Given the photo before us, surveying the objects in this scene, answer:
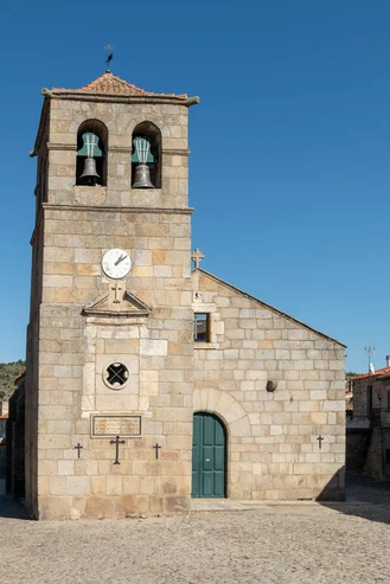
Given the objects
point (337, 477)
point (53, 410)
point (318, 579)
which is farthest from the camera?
point (337, 477)

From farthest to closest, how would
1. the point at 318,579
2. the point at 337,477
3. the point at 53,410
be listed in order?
the point at 337,477 > the point at 53,410 > the point at 318,579

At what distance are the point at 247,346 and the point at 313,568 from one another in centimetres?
818

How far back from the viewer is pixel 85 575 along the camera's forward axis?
919cm

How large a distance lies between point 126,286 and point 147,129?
3.30 meters

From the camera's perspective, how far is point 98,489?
14124 mm

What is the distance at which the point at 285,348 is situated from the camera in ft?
57.7

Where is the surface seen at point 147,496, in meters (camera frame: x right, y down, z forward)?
(-0.88, 3.82, 14.30)

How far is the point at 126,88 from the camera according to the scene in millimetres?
16020

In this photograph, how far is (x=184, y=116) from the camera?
1551 cm

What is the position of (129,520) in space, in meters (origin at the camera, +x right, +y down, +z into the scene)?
(-1.18, 4.13, 13.87)

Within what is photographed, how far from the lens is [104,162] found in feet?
50.3

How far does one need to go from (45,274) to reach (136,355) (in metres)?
2.32

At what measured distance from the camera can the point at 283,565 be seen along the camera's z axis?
978 cm

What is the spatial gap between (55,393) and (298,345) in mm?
6045

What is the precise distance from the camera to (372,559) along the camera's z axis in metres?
10.2

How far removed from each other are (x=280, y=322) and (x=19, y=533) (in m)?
7.73

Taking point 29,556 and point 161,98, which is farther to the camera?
point 161,98

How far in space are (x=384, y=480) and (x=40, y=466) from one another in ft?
48.6

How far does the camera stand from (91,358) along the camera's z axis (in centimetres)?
1450

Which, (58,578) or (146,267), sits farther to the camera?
(146,267)

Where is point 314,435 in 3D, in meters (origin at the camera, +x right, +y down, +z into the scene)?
(2.69, 3.23, 17.35)

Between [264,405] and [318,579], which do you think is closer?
[318,579]
